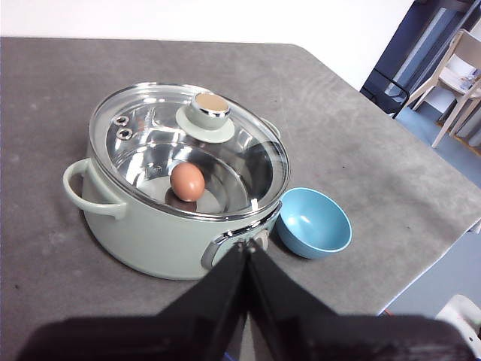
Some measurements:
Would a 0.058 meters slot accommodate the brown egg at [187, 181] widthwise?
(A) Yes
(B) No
A
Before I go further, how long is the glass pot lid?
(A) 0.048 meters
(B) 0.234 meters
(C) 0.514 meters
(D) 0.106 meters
B
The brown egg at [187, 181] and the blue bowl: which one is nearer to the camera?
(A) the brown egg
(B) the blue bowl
A
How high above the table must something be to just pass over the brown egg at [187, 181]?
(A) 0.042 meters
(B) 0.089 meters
B
